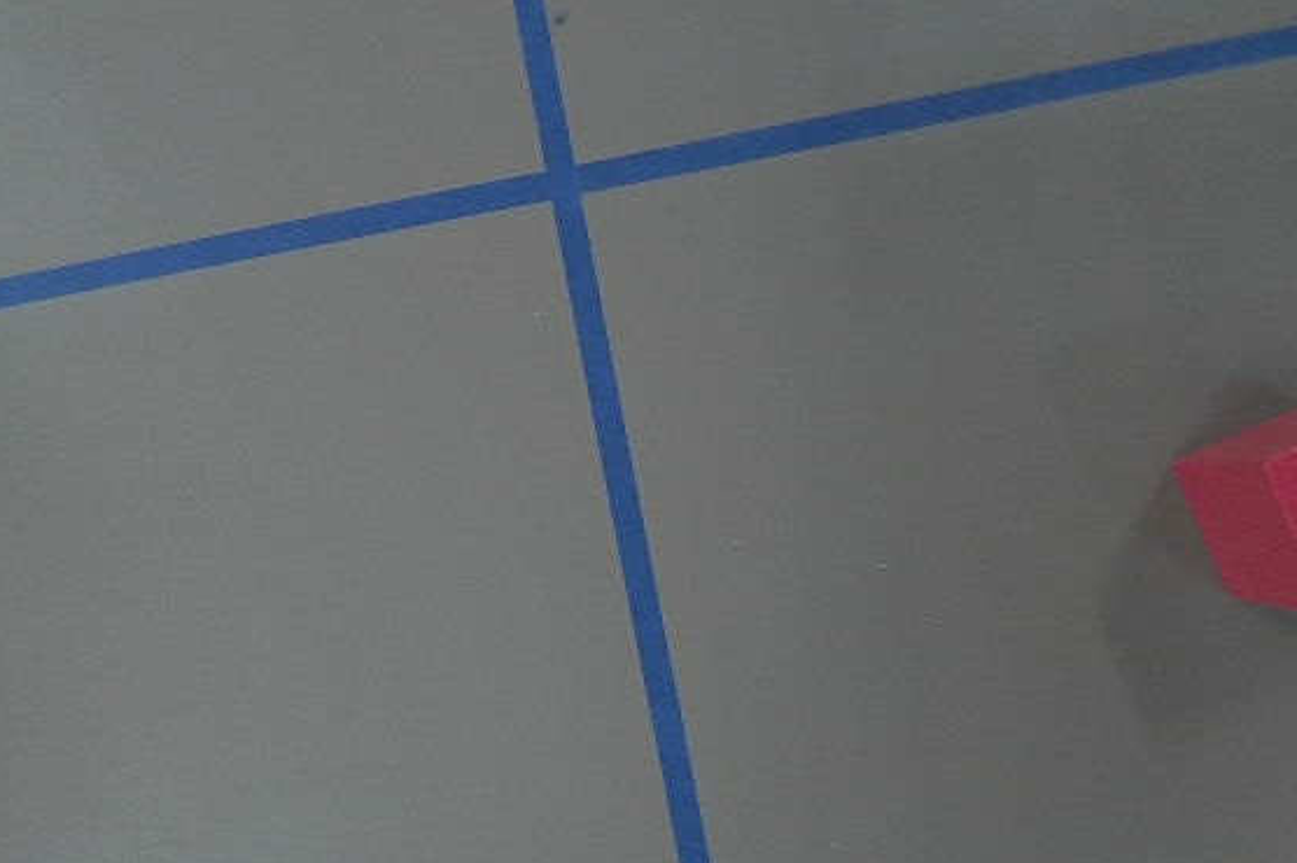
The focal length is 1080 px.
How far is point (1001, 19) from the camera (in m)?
0.36
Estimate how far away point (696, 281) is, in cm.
36.3
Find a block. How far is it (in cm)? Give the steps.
Position in the image: (1246, 509)
Opposite edges: (1235, 434), (1235, 595)
Span in pixels = 595 - 434 = 161 px
True span ~ 5.2 cm
Depth = focal length * true span / span in pixels = 1080 * 5.2 / 161 = 34.9 cm
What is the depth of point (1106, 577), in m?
0.36
